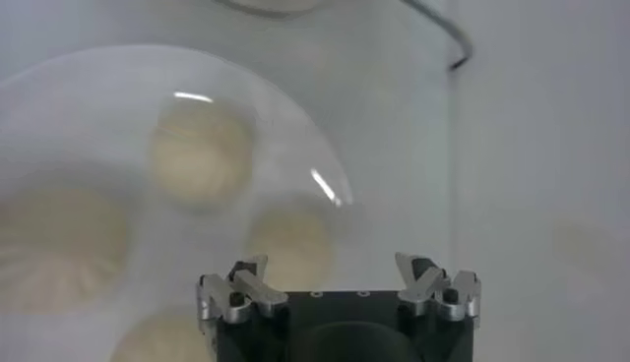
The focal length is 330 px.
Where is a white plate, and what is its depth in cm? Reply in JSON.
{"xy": [82, 104], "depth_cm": 22.6}
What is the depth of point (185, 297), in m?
0.259
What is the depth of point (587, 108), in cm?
34.5
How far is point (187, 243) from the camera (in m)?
0.265
